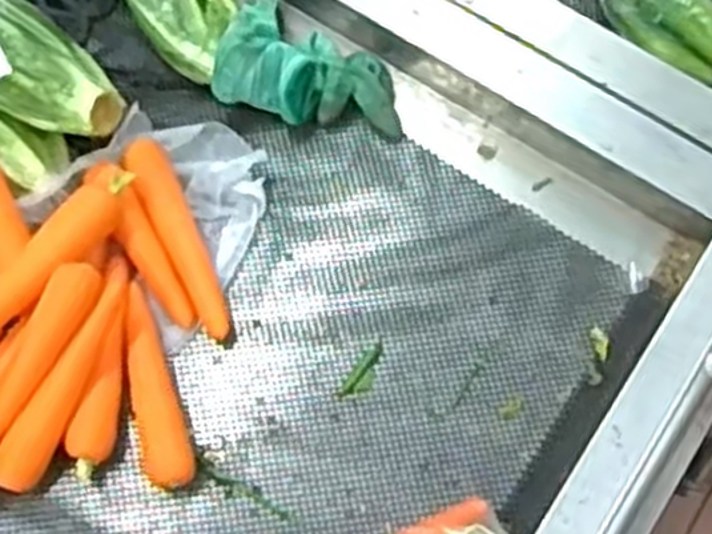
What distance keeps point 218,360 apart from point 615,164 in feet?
1.24

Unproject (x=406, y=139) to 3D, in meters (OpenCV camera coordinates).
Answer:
(0.047, -0.118, 0.924)

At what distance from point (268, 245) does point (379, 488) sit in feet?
0.77

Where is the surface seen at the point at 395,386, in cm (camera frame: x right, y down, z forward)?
(3.4, 10.1, 84.5)

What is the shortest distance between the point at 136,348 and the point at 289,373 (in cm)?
12.6

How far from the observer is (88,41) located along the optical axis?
0.99 m

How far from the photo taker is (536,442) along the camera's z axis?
32.25 inches

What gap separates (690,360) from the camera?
767mm

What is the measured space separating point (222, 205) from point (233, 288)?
0.08 meters

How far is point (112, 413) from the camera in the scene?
0.84 metres

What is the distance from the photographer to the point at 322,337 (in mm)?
865

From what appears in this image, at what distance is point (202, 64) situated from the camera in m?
0.93

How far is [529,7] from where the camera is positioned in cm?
90.8

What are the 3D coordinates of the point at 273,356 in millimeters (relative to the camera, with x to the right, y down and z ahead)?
(-69, 76, 864)

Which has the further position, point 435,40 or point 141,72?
point 141,72

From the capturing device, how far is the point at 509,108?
2.934 ft

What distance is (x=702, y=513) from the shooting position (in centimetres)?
152.6

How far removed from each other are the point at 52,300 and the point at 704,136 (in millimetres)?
554

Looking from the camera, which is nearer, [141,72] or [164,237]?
[164,237]

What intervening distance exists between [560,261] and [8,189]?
0.46 meters
